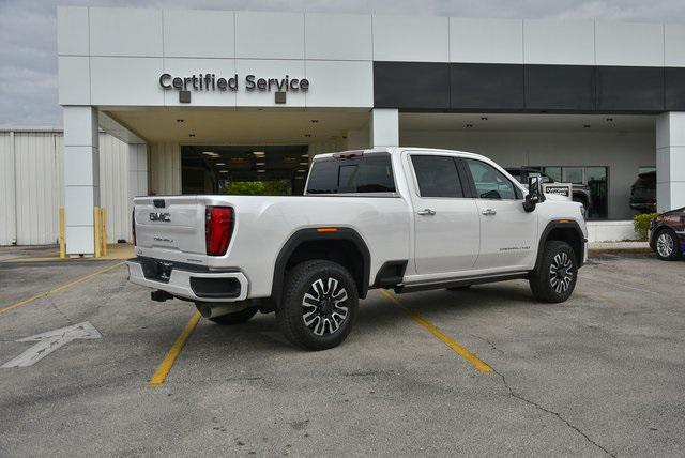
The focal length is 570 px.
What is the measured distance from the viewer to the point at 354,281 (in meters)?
5.61

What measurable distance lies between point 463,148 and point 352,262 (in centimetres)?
1771

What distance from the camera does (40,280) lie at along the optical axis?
10.9 meters

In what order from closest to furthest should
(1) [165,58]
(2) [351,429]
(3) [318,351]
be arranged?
(2) [351,429] → (3) [318,351] → (1) [165,58]

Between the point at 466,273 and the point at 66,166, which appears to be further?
the point at 66,166

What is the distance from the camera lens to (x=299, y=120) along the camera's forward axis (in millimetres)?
18016

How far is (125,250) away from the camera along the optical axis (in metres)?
17.2

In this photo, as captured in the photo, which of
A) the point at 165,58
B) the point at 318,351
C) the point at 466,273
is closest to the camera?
the point at 318,351

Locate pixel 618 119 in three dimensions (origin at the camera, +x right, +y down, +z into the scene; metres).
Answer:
(9.47, -3.77, 19.42)

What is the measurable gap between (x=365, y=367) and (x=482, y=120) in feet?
52.0

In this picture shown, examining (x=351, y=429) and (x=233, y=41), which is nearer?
(x=351, y=429)

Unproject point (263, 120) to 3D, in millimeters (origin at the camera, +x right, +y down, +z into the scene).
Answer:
(-2493, -3443, 17906)

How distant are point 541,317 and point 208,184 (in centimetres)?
3483

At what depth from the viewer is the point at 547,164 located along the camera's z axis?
23.0 metres

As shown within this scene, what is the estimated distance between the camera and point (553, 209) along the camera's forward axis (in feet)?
24.9

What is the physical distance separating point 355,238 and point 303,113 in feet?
38.9

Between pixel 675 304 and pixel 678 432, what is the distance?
4.87m

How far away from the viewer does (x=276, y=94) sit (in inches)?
598

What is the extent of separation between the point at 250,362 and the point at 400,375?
4.53 feet

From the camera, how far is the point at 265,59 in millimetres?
15102

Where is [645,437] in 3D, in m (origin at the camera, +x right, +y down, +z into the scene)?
(1.86, 1.28, 3.46)

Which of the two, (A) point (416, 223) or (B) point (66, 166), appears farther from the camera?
(B) point (66, 166)

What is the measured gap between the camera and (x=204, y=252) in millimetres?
4695
